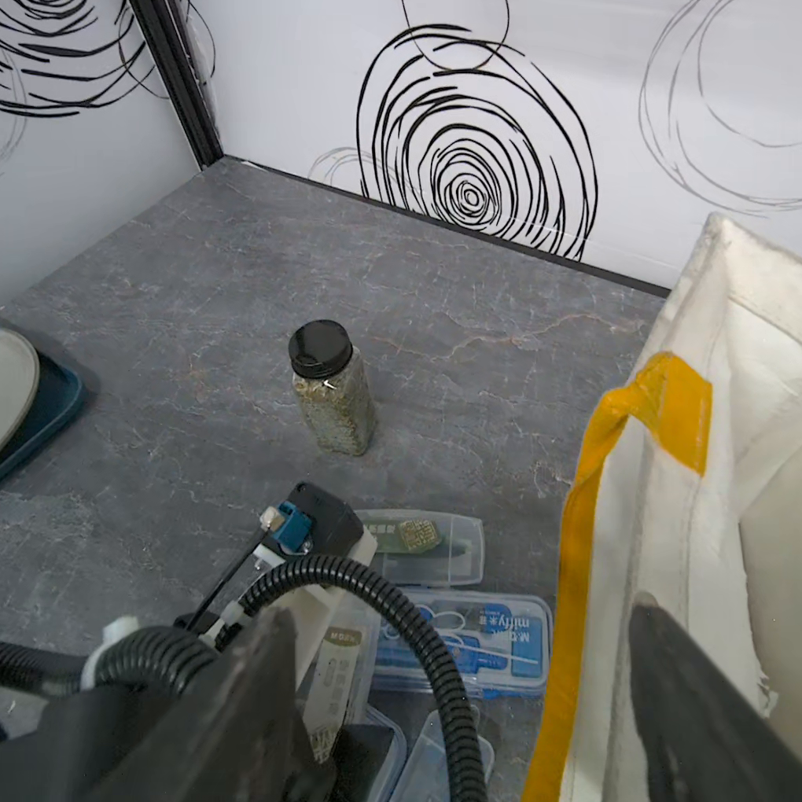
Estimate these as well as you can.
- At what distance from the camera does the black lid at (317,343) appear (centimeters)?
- about 36.3cm
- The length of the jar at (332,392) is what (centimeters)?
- about 10.7cm
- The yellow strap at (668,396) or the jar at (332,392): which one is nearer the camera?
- the yellow strap
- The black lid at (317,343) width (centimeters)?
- about 4.3cm
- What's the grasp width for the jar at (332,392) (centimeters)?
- about 5.1cm
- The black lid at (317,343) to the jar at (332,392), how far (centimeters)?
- about 3.4cm
